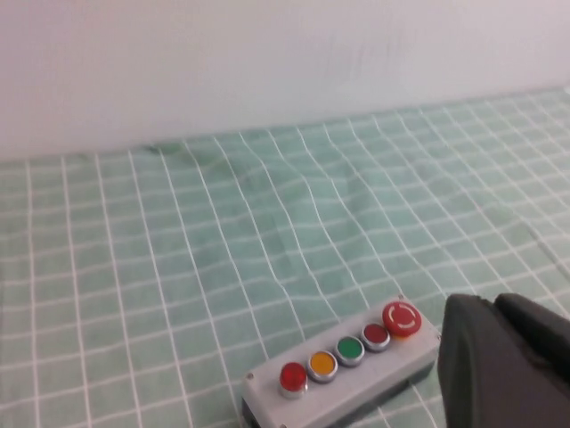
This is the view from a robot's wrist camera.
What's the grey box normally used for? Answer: pressing its buttons to control something
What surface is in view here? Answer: a green mat with a white grid
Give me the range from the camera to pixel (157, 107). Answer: approx. 79.3 cm
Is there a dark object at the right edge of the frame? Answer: Yes, a dark object shows at the lower right edge.
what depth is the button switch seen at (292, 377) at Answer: approx. 48.8 cm
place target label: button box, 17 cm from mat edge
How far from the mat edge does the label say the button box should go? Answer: 17 cm
